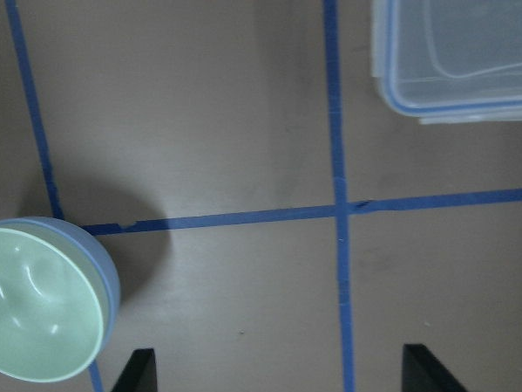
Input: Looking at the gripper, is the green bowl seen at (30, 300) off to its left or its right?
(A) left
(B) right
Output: (A)
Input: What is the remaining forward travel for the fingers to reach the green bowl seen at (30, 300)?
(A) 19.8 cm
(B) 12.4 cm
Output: (A)
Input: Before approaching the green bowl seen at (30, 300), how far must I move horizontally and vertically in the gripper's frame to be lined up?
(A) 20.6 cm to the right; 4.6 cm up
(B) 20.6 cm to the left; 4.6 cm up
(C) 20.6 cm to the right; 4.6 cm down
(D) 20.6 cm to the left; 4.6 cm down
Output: (D)
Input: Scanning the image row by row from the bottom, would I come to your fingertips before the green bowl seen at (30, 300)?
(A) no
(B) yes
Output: (B)
